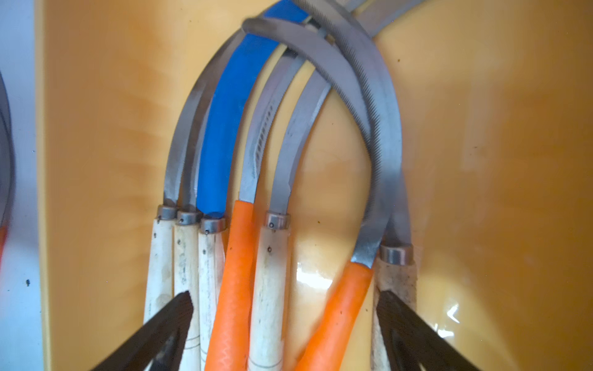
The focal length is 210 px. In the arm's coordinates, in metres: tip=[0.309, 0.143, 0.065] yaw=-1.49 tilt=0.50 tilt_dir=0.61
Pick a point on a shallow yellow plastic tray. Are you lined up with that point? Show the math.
Shallow yellow plastic tray: pixel (491, 65)
Spot straight below the gripper: (308, 261)
Gap right in the image: about 0.097 m
Gap up in the image: about 0.110 m
Image right, in the arm's axes = (cos(yaw), sin(yaw)) = (cos(-1.49), sin(-1.49)) = (0.081, -0.997)
Image up, in the arm's axes = (-sin(yaw), cos(yaw)) = (0.997, 0.081)
Move = gap right * image right + gap up * image up = 0.097 * (0.081, -0.997) + 0.110 * (0.997, 0.081) = (0.118, -0.088) m
New position = tip + move = (0.309, 0.143) + (0.118, -0.088) = (0.427, 0.055) m
Length of the move = sqrt(0.118^2 + (-0.088)^2) = 0.147 m
Lined up (within 0.02 m)? 0.147 >= 0.02, so no
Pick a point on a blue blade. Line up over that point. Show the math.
Blue blade: pixel (250, 57)
Spot straight below the gripper: (308, 261)
Gap right in the image: about -0.037 m
Gap up in the image: about 0.127 m
Image right, in the arm's axes = (cos(yaw), sin(yaw)) = (cos(-1.49), sin(-1.49)) = (0.081, -0.997)
Image up, in the arm's axes = (-sin(yaw), cos(yaw)) = (0.997, 0.081)
Move = gap right * image right + gap up * image up = -0.037 * (0.081, -0.997) + 0.127 * (0.997, 0.081) = (0.124, 0.047) m
New position = tip + move = (0.309, 0.143) + (0.124, 0.047) = (0.433, 0.190) m
Length of the move = sqrt(0.124^2 + 0.047^2) = 0.133 m
Lined up to begin with (within 0.02 m)? 0.133 >= 0.02, so no
